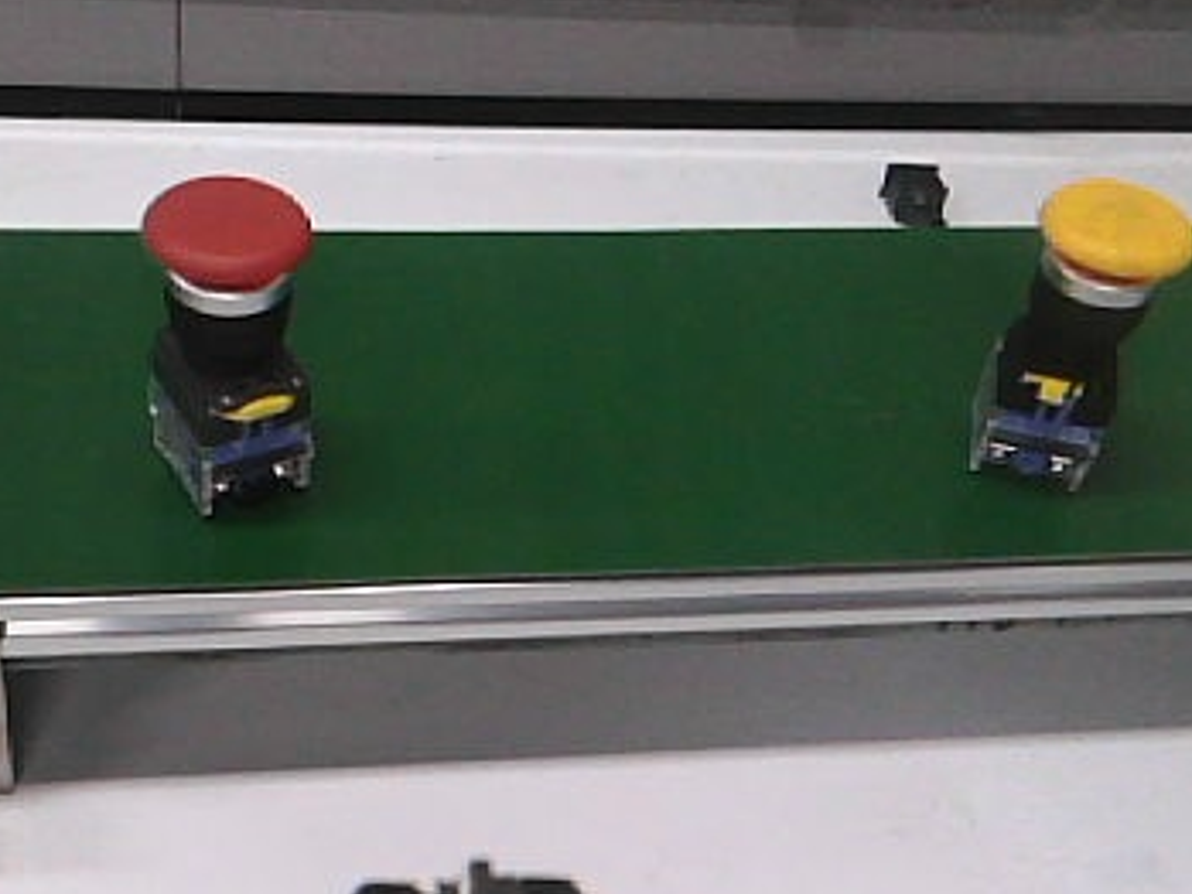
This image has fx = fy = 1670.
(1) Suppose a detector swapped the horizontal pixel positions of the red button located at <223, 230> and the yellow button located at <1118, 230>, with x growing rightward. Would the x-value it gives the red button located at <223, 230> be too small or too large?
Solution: too large
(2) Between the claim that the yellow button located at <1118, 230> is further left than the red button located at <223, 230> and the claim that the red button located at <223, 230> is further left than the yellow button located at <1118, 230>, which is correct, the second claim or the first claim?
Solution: the second claim
